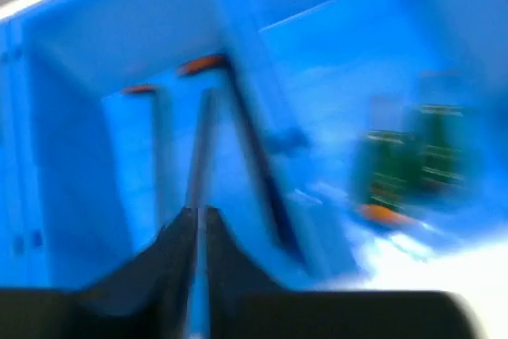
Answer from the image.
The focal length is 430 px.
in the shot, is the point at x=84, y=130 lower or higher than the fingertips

higher

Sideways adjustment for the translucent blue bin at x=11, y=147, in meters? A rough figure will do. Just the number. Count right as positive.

-0.12

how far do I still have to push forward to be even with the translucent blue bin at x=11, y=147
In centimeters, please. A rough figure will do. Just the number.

9

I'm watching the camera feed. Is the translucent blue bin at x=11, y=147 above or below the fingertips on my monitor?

above

